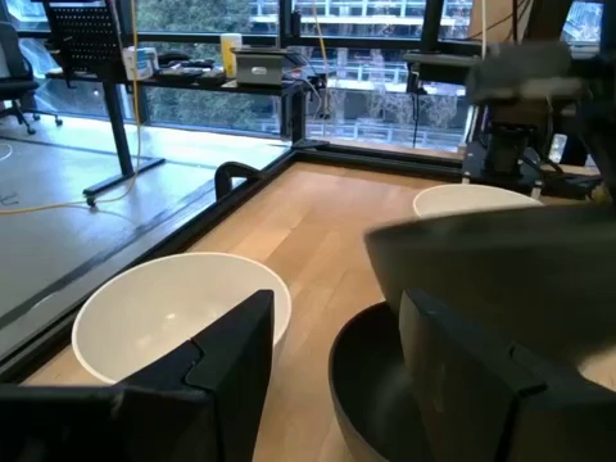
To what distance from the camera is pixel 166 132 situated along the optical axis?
12.945 feet

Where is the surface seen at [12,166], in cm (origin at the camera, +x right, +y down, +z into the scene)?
(-229.2, -50.1, 315.5)

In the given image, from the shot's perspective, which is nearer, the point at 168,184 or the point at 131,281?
the point at 131,281

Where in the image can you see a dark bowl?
(529, 277)

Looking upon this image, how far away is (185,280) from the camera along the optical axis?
0.36 metres

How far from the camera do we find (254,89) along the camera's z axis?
1980mm

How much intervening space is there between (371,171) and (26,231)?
2.29m

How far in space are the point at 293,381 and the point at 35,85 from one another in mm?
4452

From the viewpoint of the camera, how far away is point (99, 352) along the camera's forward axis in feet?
0.93

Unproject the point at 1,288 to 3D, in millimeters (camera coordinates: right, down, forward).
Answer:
(-1381, 258, 1829)

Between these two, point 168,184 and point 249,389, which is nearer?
point 249,389

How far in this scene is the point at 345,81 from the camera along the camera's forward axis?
126.43 inches

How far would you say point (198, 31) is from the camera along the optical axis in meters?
3.34

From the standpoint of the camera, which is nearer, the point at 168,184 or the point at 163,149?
the point at 168,184

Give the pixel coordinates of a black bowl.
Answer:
[368,384]

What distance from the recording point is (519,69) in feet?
0.65

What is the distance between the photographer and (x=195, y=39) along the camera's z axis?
11.069ft

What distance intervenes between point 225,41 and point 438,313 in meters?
2.32

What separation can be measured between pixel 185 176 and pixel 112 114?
2.066 ft
